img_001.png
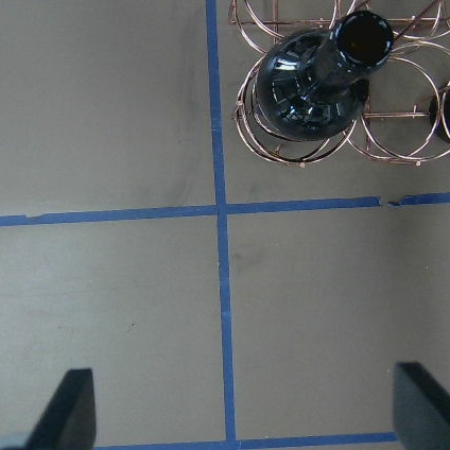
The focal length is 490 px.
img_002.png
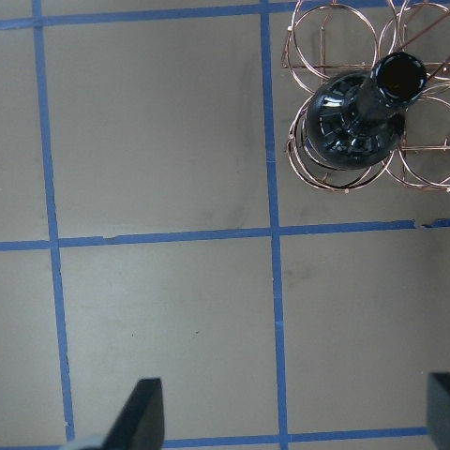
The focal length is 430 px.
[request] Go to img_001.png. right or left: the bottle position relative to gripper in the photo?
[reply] right
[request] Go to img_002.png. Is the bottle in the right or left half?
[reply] right
